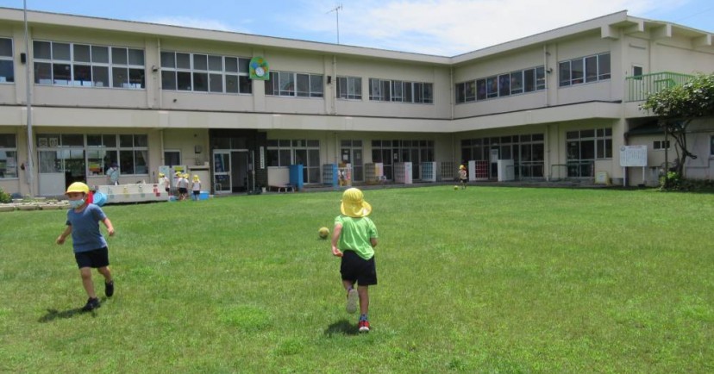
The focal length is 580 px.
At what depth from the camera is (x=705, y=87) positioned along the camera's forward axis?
70.5ft

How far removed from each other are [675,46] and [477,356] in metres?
30.2

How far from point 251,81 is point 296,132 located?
3.71 m

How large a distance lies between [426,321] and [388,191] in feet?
71.2

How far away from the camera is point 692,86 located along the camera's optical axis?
865 inches

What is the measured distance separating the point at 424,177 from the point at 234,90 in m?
13.1

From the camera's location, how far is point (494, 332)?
5480mm

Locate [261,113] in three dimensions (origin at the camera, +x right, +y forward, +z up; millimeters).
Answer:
(-4775, 29188, 3695)

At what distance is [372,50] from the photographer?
111 feet

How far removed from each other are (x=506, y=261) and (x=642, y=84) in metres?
22.1

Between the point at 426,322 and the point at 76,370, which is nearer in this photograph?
the point at 76,370

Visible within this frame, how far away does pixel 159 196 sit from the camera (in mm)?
24062

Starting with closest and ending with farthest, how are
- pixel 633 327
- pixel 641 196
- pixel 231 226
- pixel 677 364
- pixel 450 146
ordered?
1. pixel 677 364
2. pixel 633 327
3. pixel 231 226
4. pixel 641 196
5. pixel 450 146

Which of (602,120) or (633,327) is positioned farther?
(602,120)

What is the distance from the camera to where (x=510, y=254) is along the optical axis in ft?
30.5

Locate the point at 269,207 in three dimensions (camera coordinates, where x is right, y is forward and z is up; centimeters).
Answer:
(-291, 1936, -67)

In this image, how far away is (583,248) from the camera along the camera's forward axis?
31.7 feet

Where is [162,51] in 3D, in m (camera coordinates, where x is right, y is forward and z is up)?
(-9.38, 28.11, 6.55)

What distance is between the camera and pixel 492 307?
6.30 metres

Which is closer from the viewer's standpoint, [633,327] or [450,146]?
[633,327]

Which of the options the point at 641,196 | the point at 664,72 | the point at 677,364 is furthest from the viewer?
the point at 664,72

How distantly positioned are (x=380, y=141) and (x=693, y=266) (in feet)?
92.7

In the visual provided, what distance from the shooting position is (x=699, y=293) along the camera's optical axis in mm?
6574
